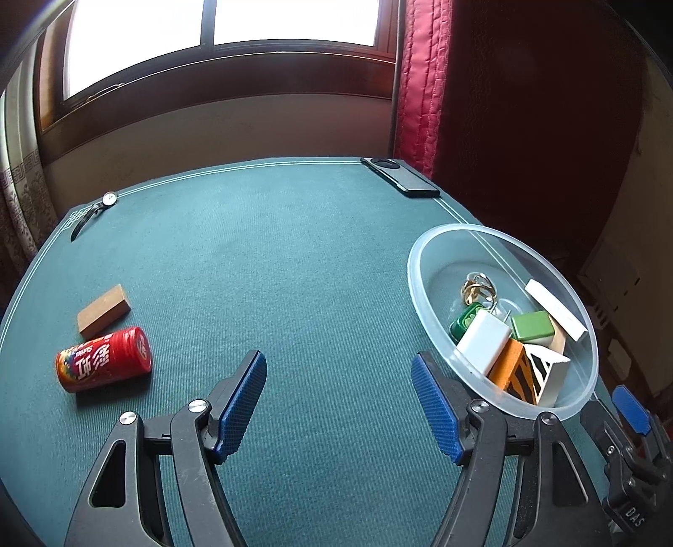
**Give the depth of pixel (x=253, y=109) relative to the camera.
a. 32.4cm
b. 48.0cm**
b.

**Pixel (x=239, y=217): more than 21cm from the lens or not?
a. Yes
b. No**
a.

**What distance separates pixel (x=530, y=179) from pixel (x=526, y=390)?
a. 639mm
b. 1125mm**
a.

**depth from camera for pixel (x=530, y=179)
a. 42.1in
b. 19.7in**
b.

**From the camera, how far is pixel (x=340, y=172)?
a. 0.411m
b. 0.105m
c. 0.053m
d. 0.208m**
a.

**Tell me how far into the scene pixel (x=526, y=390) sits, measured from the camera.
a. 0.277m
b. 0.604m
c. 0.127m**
c.

